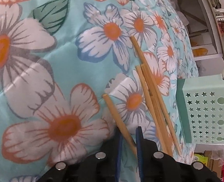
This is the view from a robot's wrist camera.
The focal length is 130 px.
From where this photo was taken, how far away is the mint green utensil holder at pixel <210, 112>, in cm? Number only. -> 20.0
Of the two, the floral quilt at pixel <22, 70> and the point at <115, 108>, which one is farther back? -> point at <115, 108>
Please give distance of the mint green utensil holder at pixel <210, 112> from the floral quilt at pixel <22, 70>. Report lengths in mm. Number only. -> 284
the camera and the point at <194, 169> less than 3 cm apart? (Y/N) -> N
